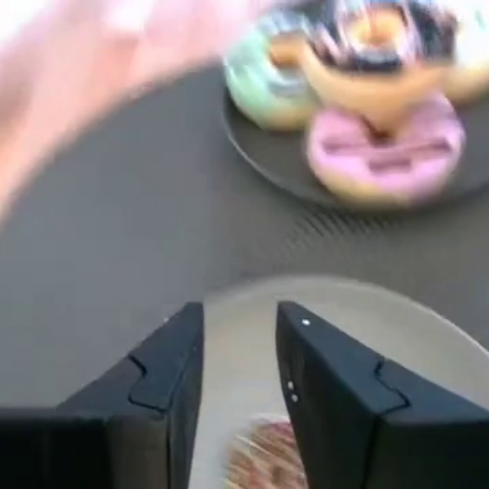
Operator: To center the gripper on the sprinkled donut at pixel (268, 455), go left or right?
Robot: Right
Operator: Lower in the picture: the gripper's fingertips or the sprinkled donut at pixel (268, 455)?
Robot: The sprinkled donut at pixel (268, 455)
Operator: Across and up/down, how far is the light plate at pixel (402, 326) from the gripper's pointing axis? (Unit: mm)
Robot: Right 97 mm and down 56 mm
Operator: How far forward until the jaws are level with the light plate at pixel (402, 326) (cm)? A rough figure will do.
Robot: 10 cm
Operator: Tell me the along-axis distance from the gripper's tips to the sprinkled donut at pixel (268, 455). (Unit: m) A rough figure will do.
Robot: 0.06 m
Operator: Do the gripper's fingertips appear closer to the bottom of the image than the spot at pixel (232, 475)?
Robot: No
